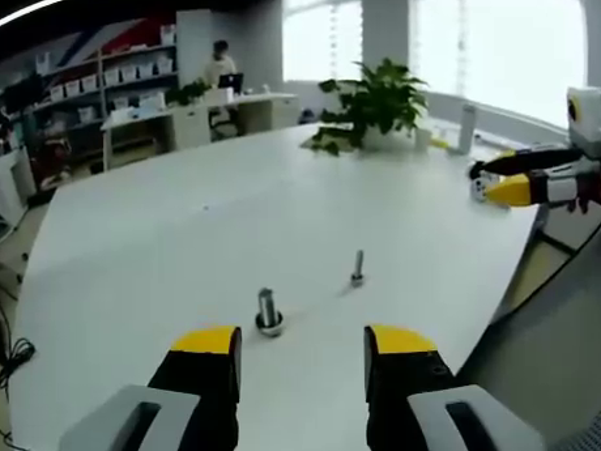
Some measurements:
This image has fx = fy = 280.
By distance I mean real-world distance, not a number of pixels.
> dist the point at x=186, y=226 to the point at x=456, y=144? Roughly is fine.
46 inches.
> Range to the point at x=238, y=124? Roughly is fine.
155 inches.
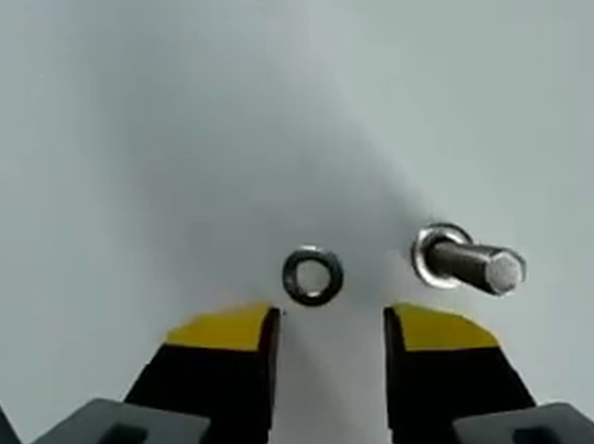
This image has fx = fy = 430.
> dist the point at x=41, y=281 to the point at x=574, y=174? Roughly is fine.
8 inches.
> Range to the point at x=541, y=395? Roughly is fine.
5 inches.
